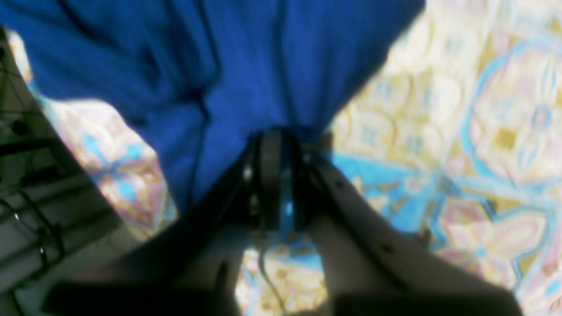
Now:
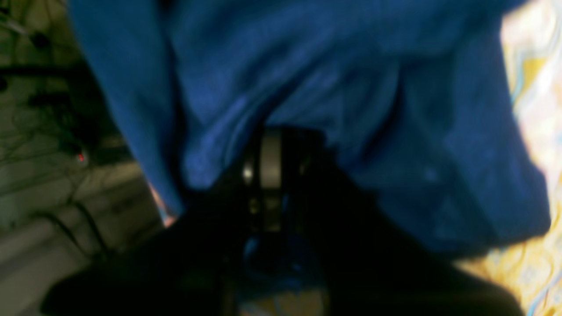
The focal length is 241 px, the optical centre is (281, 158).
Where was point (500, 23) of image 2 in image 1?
out of view
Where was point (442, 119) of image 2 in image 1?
out of view
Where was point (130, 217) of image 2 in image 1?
[77, 201]
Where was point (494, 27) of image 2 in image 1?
out of view
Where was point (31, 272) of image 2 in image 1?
out of view
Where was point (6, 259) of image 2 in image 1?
out of view
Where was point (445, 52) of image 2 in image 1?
out of view
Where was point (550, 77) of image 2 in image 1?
out of view
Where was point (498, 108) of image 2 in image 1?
out of view
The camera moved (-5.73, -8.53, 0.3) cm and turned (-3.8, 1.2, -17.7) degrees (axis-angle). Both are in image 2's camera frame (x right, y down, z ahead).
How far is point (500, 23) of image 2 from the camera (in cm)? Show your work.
Same point in image 1: out of view, so can't triangulate
Depth by eye ≈ 11.0 cm
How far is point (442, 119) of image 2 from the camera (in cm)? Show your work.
Same point in image 1: out of view, so can't triangulate
Depth by eye ≈ 11.2 cm
